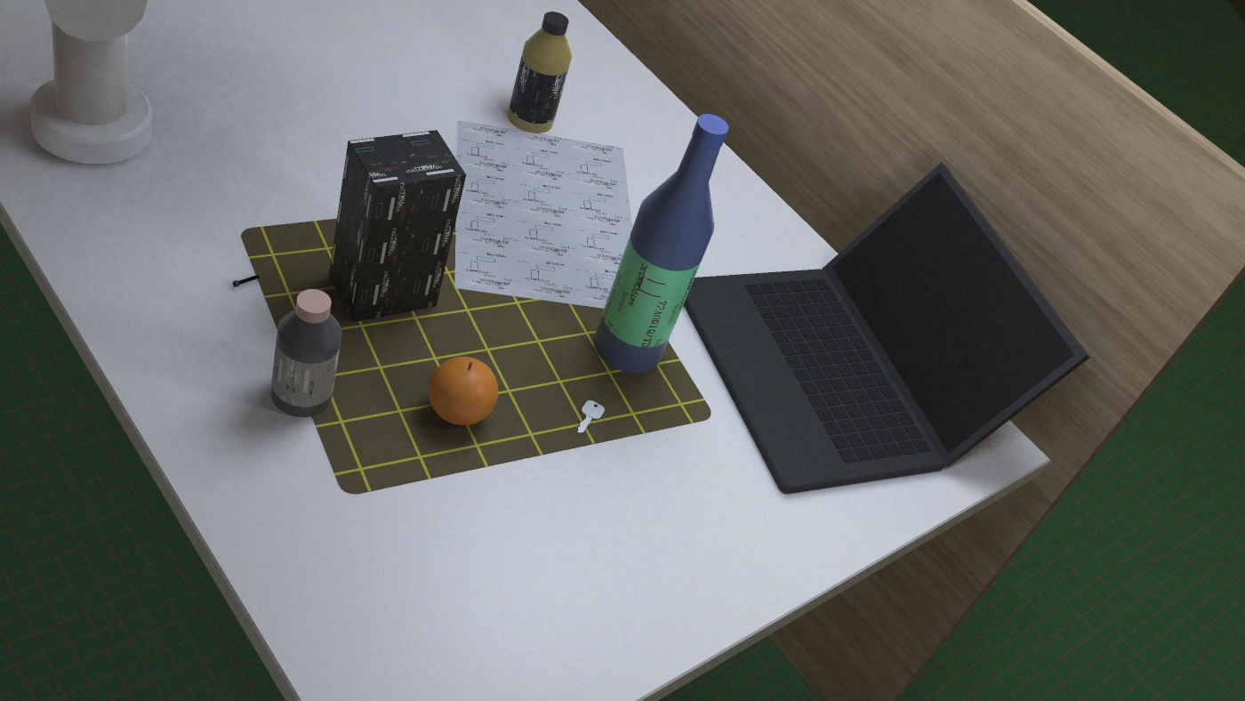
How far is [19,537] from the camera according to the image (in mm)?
1900

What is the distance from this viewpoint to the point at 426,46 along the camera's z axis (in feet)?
5.572

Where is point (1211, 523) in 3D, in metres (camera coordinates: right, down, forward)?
(1.166, 0.342, 2.592)

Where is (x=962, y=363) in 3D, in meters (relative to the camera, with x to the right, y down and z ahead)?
(0.368, 0.014, 1.416)

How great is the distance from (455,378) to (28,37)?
0.704 m

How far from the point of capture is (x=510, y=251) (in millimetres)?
1467

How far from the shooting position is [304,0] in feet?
5.572

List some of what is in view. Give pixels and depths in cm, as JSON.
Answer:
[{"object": "bottle", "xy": [306, 356], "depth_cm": 117.2}]

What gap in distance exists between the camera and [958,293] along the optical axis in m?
1.443

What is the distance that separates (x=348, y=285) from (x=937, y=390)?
0.639 metres

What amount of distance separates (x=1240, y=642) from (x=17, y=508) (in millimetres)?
2094

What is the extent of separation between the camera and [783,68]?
5.684 feet

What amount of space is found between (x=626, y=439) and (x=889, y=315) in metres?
0.372

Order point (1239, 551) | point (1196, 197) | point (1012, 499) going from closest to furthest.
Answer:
1. point (1196, 197)
2. point (1012, 499)
3. point (1239, 551)

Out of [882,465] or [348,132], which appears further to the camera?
[348,132]

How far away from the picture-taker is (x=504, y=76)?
1697 mm

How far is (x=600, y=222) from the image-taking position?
5.062ft

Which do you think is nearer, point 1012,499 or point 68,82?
point 68,82
